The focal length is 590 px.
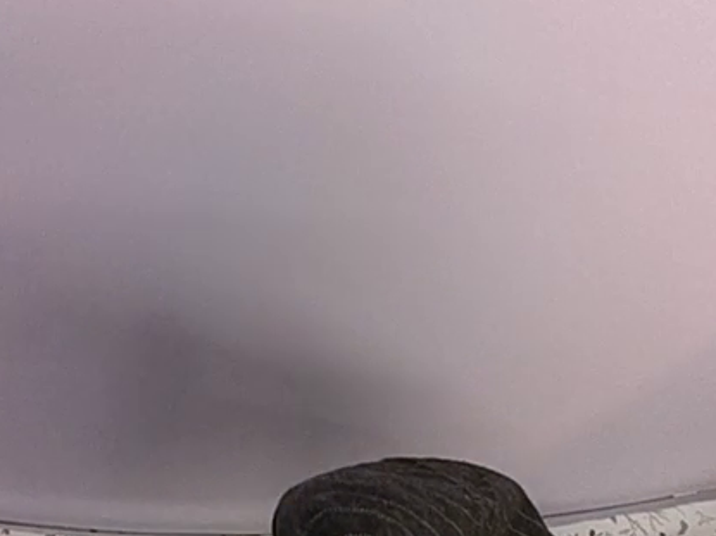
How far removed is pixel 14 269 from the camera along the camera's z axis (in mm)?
304

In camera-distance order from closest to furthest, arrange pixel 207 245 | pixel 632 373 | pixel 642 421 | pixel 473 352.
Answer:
pixel 207 245
pixel 473 352
pixel 632 373
pixel 642 421

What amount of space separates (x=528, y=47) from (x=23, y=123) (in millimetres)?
256

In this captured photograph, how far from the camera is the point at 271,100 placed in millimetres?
275

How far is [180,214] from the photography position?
0.304 meters

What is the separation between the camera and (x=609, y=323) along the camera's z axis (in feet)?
1.359

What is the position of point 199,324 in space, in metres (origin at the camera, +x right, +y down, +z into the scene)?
(-0.098, 0.035, 0.353)

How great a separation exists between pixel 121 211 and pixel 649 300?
1.203 feet

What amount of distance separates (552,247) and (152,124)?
0.248 m

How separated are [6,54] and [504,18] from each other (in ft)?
0.789

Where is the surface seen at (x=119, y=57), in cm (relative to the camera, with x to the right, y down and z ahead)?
(-11.0, -9.9, 24.8)

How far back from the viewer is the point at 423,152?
0.306 meters

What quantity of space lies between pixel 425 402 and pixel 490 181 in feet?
0.610

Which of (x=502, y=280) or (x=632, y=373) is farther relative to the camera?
(x=632, y=373)

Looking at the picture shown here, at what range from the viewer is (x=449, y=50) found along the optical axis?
0.273 meters

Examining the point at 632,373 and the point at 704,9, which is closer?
the point at 704,9

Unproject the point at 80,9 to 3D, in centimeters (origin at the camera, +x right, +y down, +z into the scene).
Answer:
(-12.4, -11.9, 22.9)

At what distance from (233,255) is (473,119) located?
0.151 m

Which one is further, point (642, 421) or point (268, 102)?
point (642, 421)

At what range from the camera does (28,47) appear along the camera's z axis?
0.234 metres

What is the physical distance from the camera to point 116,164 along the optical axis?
0.280m

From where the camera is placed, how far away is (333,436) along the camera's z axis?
0.440 m

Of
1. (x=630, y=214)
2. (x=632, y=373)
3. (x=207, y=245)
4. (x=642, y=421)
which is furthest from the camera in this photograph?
(x=642, y=421)
